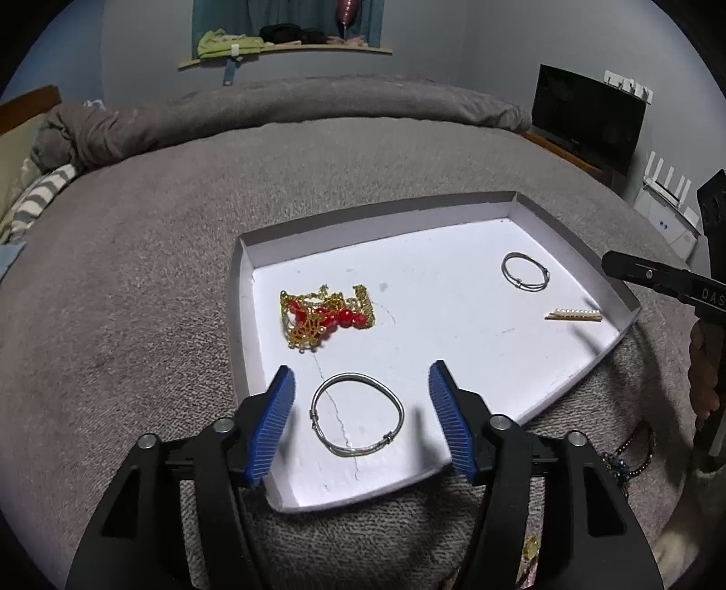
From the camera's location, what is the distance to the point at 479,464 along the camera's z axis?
0.062m

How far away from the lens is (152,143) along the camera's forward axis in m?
0.491

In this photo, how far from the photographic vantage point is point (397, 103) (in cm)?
65.2

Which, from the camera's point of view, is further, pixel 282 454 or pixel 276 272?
pixel 276 272

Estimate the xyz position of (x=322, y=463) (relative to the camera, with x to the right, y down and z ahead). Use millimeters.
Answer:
(-20, 78, 118)

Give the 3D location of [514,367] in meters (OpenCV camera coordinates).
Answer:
(0.097, 0.043, 0.158)

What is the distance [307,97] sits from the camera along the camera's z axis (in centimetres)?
58.2

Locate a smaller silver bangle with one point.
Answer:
[525, 271]

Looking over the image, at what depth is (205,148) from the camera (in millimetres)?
471

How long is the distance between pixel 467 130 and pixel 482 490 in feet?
2.734

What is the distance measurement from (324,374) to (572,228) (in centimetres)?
37.6

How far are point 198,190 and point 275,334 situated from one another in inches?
11.36

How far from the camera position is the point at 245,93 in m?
0.541

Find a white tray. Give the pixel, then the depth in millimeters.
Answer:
(291, 495), 105 millimeters

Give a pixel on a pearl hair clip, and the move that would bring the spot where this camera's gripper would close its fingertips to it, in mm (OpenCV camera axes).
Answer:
[574, 314], offset (178, -23, 56)

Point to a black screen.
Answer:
(586, 114)

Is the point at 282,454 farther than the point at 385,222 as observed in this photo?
No

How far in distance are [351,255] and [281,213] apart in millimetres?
104

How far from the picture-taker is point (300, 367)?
0.156 meters

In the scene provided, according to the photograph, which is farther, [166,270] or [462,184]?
[462,184]

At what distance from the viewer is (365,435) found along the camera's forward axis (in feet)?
0.425
